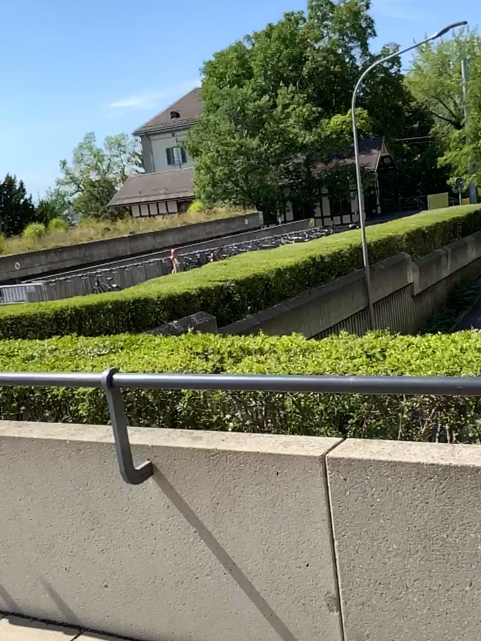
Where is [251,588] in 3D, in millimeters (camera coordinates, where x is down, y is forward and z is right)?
(888, 2625, 38)

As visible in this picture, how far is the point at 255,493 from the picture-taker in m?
2.54

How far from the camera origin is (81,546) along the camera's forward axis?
296cm

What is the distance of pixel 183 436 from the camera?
2672mm

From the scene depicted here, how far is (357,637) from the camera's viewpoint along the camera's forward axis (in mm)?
2474

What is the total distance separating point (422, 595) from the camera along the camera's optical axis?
234 cm

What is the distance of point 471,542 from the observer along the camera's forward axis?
223 cm

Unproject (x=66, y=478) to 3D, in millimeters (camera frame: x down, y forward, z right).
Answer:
(578, 2913, -635)

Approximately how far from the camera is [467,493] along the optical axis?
2212mm

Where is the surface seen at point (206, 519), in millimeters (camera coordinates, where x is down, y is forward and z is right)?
(666, 2651, -113)

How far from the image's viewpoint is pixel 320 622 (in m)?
2.53

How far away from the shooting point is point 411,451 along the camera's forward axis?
2267 millimetres
